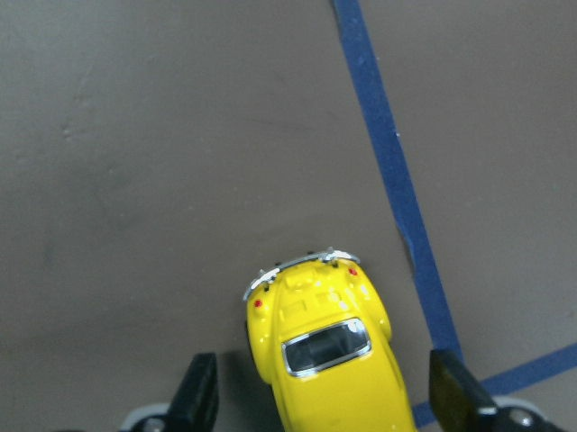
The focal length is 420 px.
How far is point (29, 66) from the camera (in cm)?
13.5
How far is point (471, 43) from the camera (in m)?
0.14
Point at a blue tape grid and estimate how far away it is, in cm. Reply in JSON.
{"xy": [355, 40], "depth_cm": 14.2}
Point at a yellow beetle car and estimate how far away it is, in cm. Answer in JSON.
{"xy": [319, 328], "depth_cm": 12.5}
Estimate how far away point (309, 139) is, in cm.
14.5
